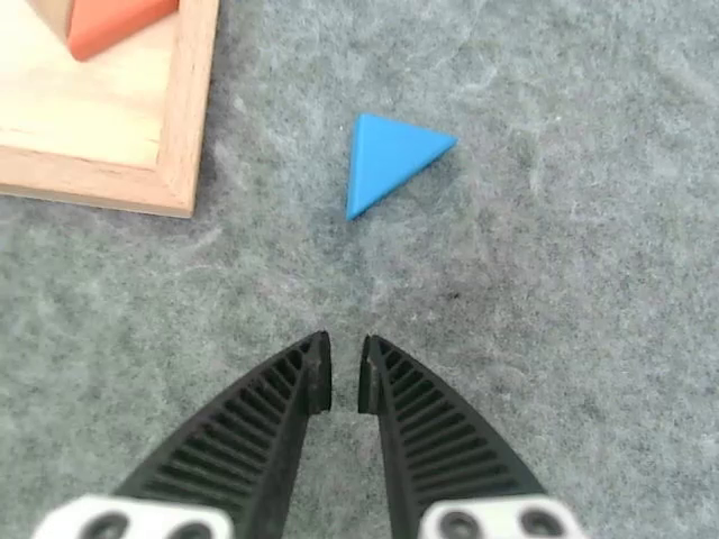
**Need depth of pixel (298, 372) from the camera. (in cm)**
Around 11.8 cm.

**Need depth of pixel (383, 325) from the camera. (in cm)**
Around 16.5 cm.

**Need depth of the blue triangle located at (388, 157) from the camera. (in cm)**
Around 16.7 cm.

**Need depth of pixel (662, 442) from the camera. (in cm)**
Around 19.0 cm.

